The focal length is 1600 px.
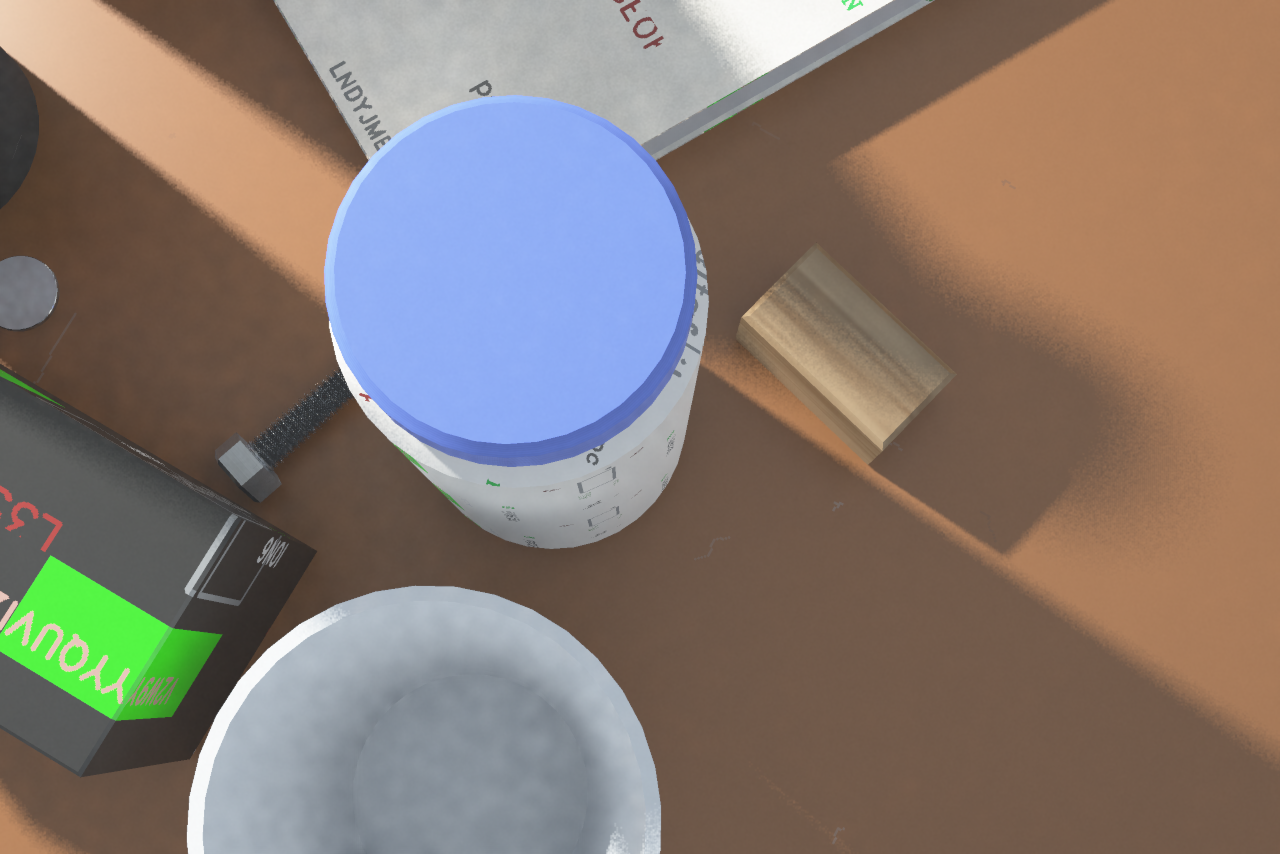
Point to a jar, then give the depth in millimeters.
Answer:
(522, 314), 263 millimeters

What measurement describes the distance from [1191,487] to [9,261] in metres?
0.313

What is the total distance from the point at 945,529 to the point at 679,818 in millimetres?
100

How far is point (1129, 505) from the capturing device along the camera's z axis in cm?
41.2

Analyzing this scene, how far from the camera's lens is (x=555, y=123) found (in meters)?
0.268

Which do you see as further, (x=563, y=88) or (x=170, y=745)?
(x=563, y=88)

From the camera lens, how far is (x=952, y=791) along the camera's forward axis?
0.400m

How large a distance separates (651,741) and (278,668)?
117mm

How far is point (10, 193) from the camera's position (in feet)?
1.384

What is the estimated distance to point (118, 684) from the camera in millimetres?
323

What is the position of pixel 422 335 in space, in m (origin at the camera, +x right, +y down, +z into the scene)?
(-0.036, -0.015, 0.262)

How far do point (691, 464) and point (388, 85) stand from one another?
124 mm

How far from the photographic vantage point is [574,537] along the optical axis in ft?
1.245

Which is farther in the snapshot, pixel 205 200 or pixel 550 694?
pixel 205 200

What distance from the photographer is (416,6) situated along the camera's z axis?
1.351 feet

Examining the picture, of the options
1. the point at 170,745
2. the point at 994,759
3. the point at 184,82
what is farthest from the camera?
the point at 184,82

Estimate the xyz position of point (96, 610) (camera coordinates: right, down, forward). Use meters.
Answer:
(-0.111, 0.037, 0.325)

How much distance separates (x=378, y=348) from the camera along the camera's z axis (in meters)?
0.262
